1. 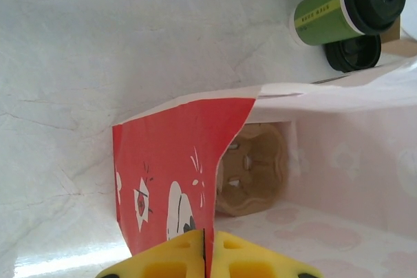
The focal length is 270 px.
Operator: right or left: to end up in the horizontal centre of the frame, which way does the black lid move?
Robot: left
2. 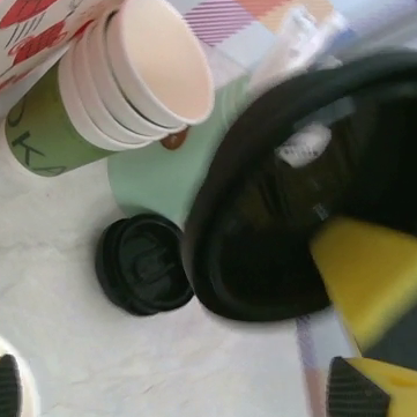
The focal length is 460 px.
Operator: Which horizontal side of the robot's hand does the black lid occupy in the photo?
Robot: left
